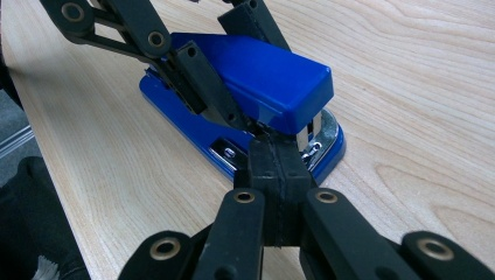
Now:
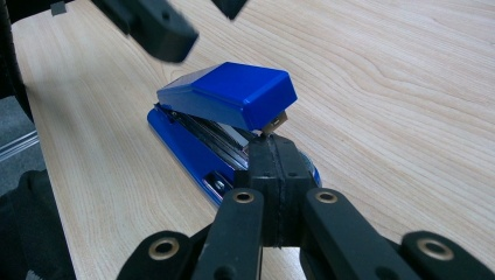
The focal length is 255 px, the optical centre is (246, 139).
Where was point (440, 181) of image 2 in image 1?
[484, 123]
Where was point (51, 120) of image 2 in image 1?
[39, 98]
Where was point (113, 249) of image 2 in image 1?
[120, 226]
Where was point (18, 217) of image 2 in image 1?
[21, 204]
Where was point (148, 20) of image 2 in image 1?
moved
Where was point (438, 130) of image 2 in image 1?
[475, 67]
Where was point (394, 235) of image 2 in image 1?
[433, 187]
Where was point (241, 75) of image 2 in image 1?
moved
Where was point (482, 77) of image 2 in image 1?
out of view
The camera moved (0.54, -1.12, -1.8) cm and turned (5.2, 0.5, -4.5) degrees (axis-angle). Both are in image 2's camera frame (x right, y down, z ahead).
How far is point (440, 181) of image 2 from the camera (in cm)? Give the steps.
Match in image 1: (484, 123)
Lens distortion: small
Without the rotation = (484, 123) rotated by (-5.2, -0.5, 4.5) degrees = (480, 165)
Parallax in x = 480 - 440 = 40 px
Pixels from centre = 480 - 246 = 234 px
Depth = (focal length * move right - pixels from centre * move ahead) / parallax = (255 * 0.54 - 234 * (-1.8)) / 40 = (137.7 - (-421.2)) / 40 = 558.9 / 40 = 14.0 cm
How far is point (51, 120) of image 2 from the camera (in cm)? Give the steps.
Match in image 1: (39, 98)
Lens distortion: small
Without the rotation = (39, 98) rotated by (-5.2, -0.5, 4.5) degrees = (41, 105)
Parallax in y = 105 - 120 = -15 px
Pixels from centre = 105 - 139 = -34 px
Depth = (focal length * move down - pixels from centre * move ahead) / parallax = (255 * (-1.12) - (-34) * (-1.8)) / (-15) = (-285.6 - 61.2) / (-15) = -346.8 / (-15) = 23.1 cm
